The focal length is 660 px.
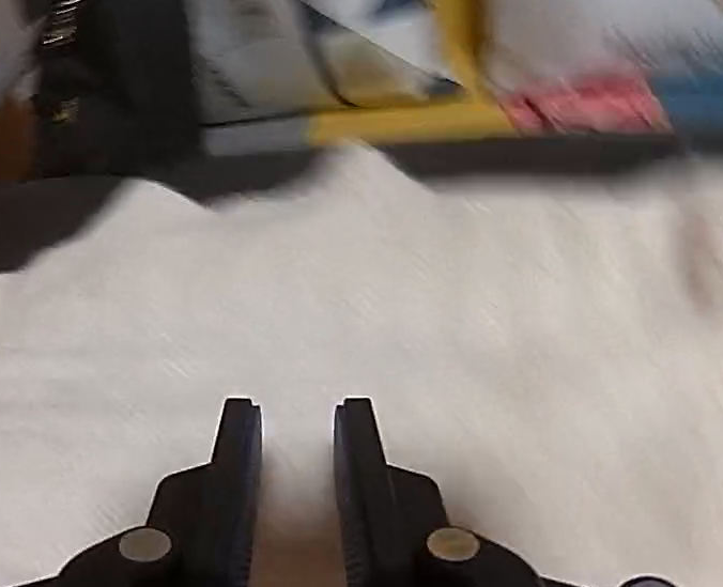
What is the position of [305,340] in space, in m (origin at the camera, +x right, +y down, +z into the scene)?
(-0.019, 0.016, 0.222)

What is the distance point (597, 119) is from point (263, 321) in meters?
0.478

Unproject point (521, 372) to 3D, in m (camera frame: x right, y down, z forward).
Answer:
(0.047, 0.023, 0.189)

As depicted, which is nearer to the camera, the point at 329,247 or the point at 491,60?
the point at 329,247

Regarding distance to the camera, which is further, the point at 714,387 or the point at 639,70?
the point at 639,70

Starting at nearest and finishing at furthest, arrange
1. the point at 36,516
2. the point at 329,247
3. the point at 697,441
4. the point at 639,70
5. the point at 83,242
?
1. the point at 697,441
2. the point at 36,516
3. the point at 329,247
4. the point at 83,242
5. the point at 639,70

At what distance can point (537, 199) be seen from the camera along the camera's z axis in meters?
0.236

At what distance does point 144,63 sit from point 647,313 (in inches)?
22.66

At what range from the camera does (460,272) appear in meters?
0.223

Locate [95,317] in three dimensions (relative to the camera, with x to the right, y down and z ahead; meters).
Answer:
(-0.110, 0.011, 0.260)

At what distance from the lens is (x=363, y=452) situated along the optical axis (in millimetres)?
109

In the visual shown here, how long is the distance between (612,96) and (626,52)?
0.048 m

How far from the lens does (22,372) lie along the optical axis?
24.4 cm

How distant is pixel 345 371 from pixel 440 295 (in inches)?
1.60

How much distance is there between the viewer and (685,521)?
0.454 ft

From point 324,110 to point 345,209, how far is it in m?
0.505

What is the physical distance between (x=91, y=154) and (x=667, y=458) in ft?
2.139

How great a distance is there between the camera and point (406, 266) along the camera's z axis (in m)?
0.232

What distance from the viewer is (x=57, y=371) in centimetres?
24.2

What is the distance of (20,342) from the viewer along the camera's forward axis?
0.262 metres

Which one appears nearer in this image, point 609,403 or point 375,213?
point 609,403

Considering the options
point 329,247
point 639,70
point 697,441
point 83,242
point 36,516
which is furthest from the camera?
point 639,70

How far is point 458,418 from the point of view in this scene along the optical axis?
184mm
